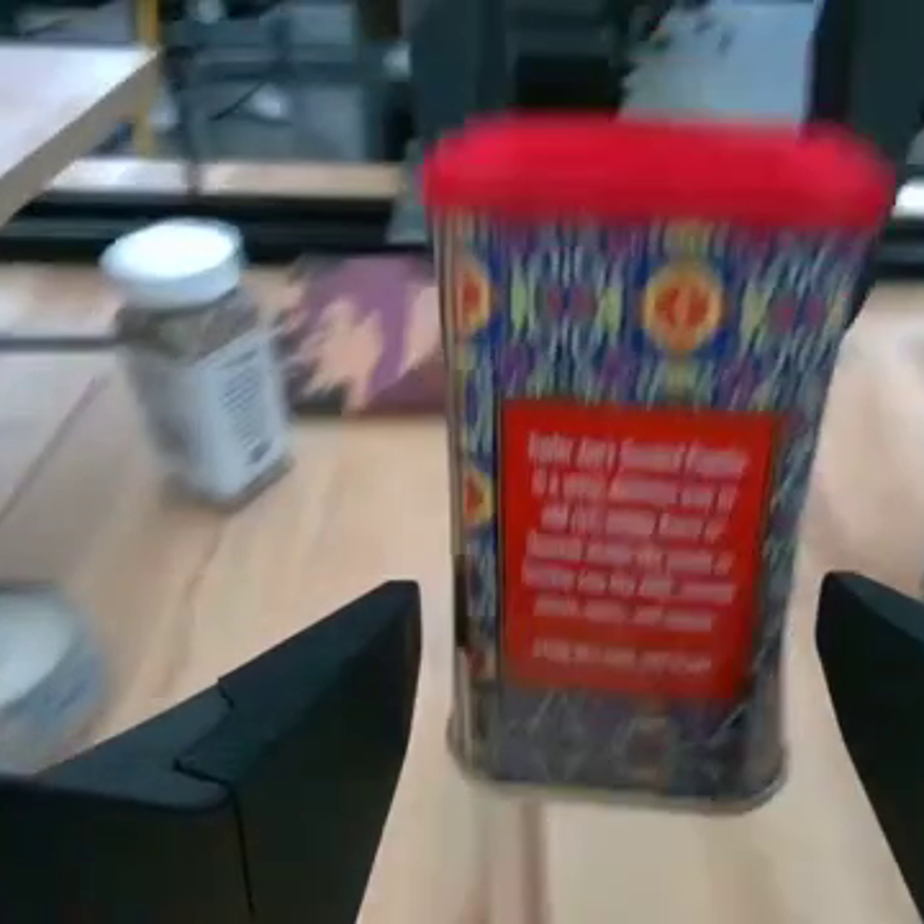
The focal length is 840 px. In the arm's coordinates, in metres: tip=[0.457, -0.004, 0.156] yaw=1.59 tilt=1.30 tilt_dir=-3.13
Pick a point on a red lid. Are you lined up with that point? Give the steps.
Red lid: pixel (527, 165)
Going straight down, the gripper lands at: (630, 615)
Gap right in the picture: about -0.014 m
Gap up in the picture: about -0.003 m
Picture right, in the arm's axes = (cos(yaw), sin(yaw)) = (cos(1.59), sin(1.59)) = (-0.019, 1.000)
Picture up, in the arm's axes = (-sin(yaw), cos(yaw)) = (-1.000, -0.019)
Move = gap right * picture right + gap up * picture up = -0.014 * (-0.019, 1.000) + (-0.003) * (-1.000, -0.019) = (0.003, -0.014) m
Goal = tip + move = (0.457, -0.004) + (0.003, -0.014) = (0.460, -0.018) m
Distance to move = sqrt(0.003^2 + (-0.014)^2) = 0.014 m
Lined up (within 0.02 m)? 0.014 < 0.02, so yes
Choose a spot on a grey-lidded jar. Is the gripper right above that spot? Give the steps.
Grey-lidded jar: pixel (196, 337)
Going straight down, the gripper lands at: (630, 615)
Gap right in the picture: about -0.136 m
Gap up in the picture: about 0.191 m
Picture right, in the arm's axes = (cos(yaw), sin(yaw)) = (cos(1.59), sin(1.59)) = (-0.019, 1.000)
Picture up, in the arm's axes = (-sin(yaw), cos(yaw)) = (-1.000, -0.019)
Move = gap right * picture right + gap up * picture up = -0.136 * (-0.019, 1.000) + 0.191 * (-1.000, -0.019) = (-0.188, -0.140) m
Goal = tip + move = (0.457, -0.004) + (-0.188, -0.140) = (0.269, -0.144) m
Distance to move = sqrt((-0.188)^2 + (-0.140)^2) = 0.234 m
Lined up (within 0.02 m)? 0.234 >= 0.02, so no
